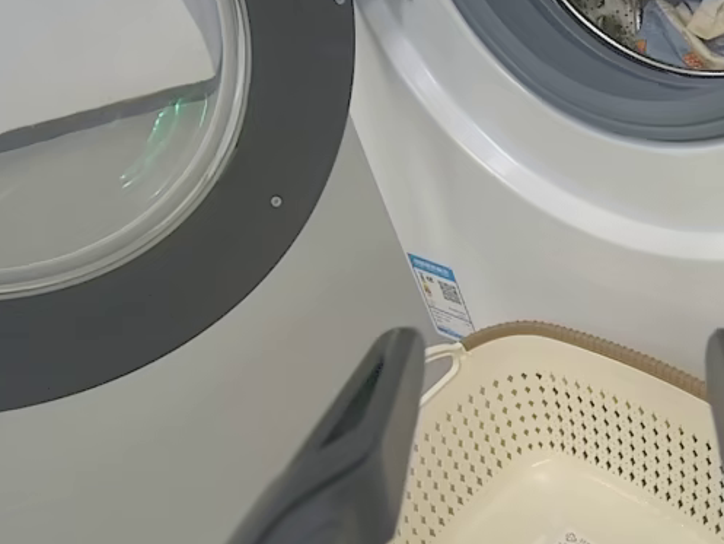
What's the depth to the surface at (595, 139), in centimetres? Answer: 45.4
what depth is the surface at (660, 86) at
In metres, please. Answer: 0.434
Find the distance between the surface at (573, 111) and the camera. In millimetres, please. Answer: 455
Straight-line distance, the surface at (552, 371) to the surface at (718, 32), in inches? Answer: 11.3
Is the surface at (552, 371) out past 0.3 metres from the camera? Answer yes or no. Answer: yes
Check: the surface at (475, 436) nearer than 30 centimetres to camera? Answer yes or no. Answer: no
